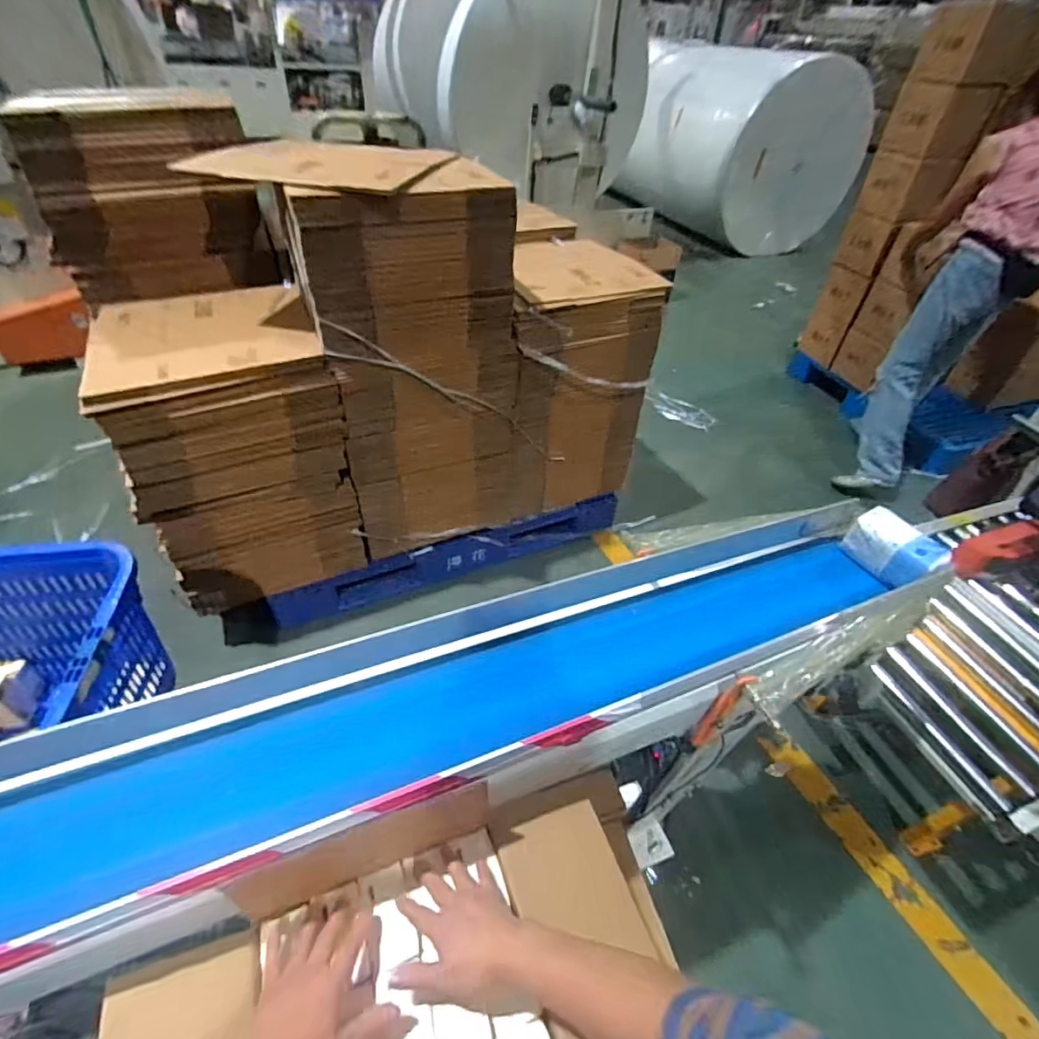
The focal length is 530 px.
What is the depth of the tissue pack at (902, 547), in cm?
82.2
